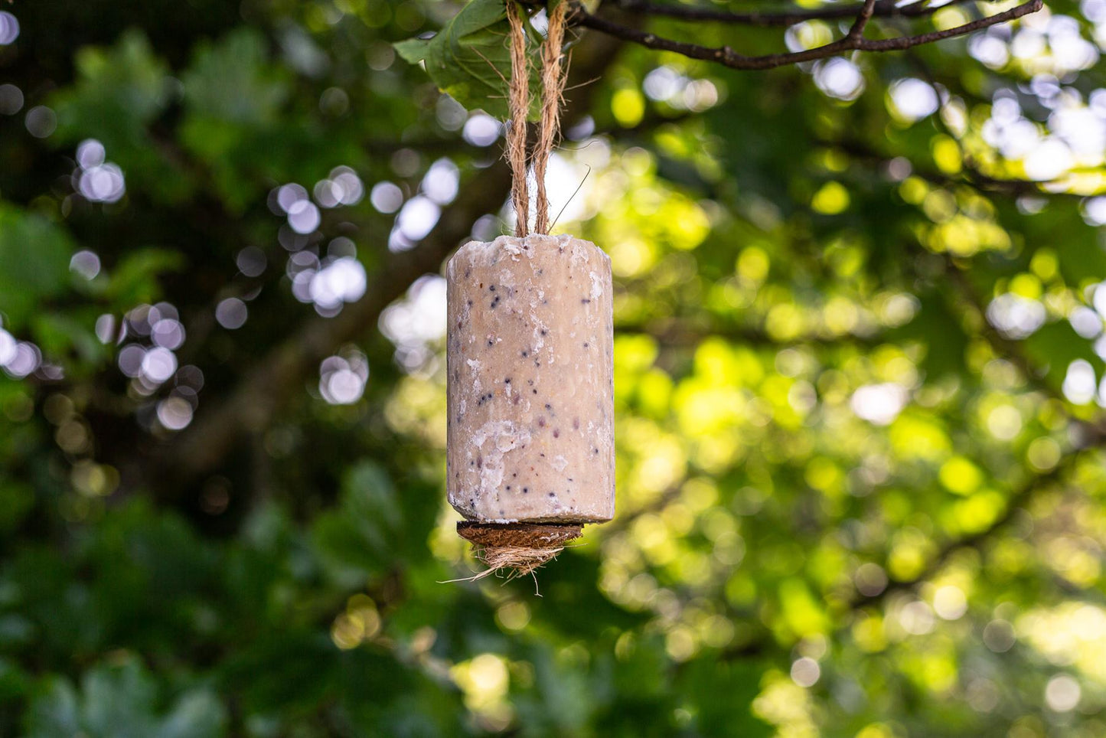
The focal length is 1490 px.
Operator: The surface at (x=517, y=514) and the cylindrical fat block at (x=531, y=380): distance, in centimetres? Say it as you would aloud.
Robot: Six centimetres
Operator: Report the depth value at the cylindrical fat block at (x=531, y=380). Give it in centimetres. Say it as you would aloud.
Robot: Sixty-three centimetres
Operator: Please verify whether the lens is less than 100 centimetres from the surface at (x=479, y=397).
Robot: Yes
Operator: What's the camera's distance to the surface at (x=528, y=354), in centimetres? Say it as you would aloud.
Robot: Sixty-three centimetres
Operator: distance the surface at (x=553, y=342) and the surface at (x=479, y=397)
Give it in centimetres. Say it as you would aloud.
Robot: Four centimetres
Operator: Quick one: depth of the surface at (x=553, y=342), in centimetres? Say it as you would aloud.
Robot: Sixty-three centimetres
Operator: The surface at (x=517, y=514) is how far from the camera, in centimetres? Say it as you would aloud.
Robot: Sixty-two centimetres
